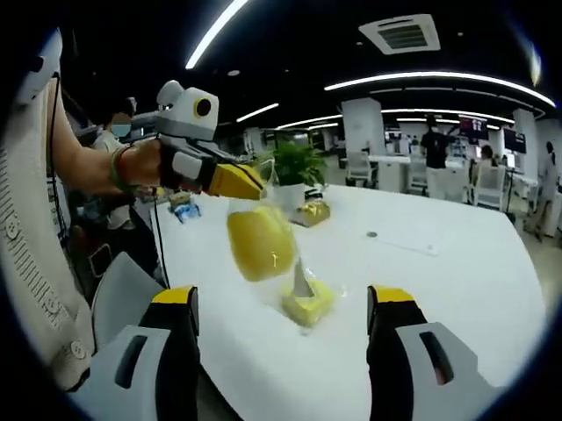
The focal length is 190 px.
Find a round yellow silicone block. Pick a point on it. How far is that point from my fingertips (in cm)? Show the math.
Where the fingertips would meet: at (297, 283), depth ~ 12.8 cm
Round yellow silicone block: at (260, 232), depth ~ 16.7 cm
Ahead = object depth - fingertip depth = 16.7 - 12.8 = 3.9 cm
Right of the fingertips ~ -3.1 cm
Down from the fingertips ~ -3.3 cm
Straight-line distance = sqrt(ahead**2 + right**2 + down**2) = sqrt(3.9**2 + (-3.1)**2 + (-3.3)**2) = 6.0 cm
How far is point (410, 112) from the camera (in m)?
4.08
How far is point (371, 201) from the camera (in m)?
0.90
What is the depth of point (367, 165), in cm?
307.6
